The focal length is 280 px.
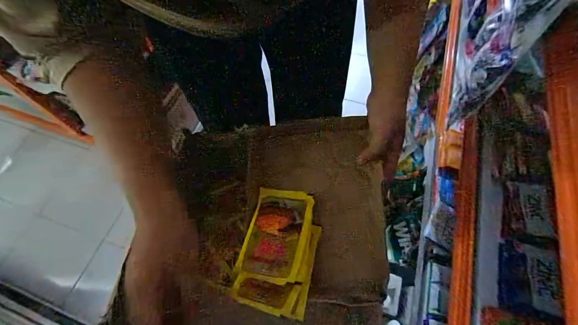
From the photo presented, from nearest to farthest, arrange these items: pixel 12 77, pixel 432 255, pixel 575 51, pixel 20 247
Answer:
pixel 575 51
pixel 432 255
pixel 12 77
pixel 20 247

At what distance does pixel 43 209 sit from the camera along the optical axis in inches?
47.26

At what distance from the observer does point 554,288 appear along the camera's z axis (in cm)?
35.0

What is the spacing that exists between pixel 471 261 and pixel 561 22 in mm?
338

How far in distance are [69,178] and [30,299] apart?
23.32 inches

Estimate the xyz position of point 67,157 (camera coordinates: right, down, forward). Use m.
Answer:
(-1.093, -0.025, 1.360)

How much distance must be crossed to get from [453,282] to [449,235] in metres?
0.142

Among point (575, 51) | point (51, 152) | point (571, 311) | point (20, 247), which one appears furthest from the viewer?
point (51, 152)

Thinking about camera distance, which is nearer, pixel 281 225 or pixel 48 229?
pixel 281 225

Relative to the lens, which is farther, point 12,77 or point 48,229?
point 48,229

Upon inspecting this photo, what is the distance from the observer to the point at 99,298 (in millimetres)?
1025

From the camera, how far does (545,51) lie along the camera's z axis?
359mm

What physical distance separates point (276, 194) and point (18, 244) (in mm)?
1271

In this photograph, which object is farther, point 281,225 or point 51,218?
point 51,218

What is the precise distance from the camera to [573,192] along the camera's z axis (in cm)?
26.5

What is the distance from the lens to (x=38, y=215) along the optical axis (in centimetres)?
118.0

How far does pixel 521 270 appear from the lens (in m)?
0.382

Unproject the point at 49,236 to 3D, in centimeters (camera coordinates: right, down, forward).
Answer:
(-100.4, 30.8, 115.1)

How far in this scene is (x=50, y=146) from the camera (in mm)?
1335

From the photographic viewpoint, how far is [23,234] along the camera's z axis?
3.628ft

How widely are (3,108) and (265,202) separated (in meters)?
1.591

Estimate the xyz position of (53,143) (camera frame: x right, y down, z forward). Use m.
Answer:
(-1.156, -0.091, 1.352)

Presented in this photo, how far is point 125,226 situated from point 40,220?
32.4 cm
